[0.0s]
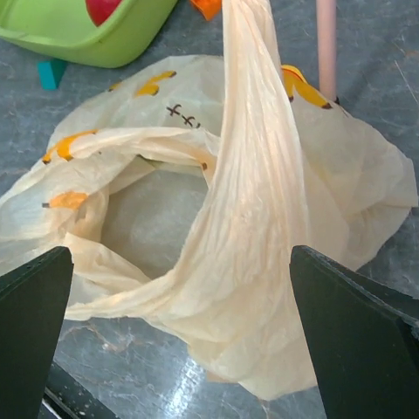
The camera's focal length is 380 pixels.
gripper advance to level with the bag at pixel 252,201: 32 mm
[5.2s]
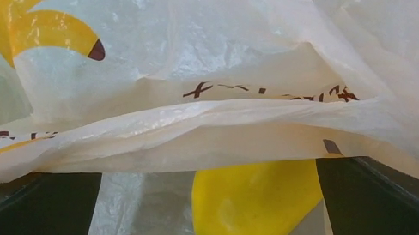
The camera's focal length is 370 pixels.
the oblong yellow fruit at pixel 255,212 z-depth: 160 mm
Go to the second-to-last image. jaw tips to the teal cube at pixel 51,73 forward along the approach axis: 372 mm
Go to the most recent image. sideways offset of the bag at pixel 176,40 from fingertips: 10 mm to the left
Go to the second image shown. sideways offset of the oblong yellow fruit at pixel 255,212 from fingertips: 20 mm to the right
